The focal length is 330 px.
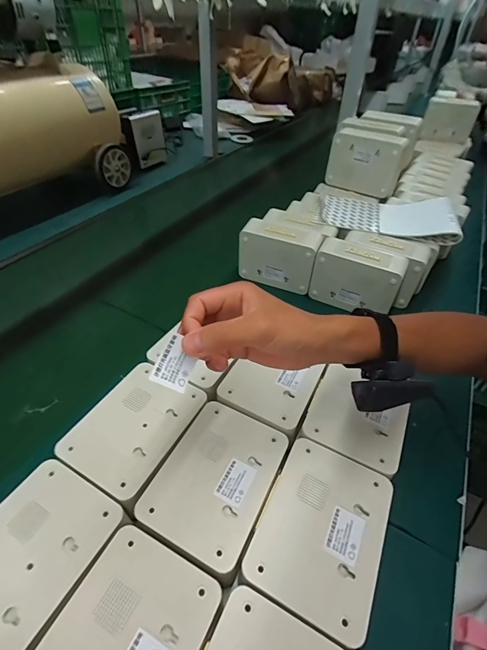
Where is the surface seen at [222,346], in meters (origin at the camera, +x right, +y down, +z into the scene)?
(-0.016, 0.016, 0.255)

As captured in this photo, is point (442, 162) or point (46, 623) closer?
point (46, 623)

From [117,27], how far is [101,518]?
181.2 centimetres

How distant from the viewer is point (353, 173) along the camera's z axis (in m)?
0.677

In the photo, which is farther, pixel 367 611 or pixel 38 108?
pixel 38 108

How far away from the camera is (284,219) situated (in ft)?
1.990

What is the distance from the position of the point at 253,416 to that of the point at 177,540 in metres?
0.140

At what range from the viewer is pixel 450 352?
1.171 ft

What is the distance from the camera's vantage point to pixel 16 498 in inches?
11.85

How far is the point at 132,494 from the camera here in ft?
1.024

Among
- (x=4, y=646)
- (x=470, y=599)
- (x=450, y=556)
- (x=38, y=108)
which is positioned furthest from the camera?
(x=38, y=108)

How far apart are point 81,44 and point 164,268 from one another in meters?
1.007

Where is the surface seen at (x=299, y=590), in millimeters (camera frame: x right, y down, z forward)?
(45, 213, 268)

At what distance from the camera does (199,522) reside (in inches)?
11.73

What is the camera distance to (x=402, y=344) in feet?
1.069

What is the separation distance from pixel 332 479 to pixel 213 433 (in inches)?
5.10

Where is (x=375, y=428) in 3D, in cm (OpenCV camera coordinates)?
(14.7, 11.5, 37.3)

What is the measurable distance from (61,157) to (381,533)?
3.184ft

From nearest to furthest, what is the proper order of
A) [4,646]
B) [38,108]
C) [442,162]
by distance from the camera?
[4,646] → [38,108] → [442,162]

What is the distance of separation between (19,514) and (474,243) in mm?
969

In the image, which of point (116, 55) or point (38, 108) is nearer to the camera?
point (38, 108)

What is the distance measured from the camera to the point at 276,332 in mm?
260

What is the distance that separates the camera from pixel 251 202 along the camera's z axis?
125.8cm
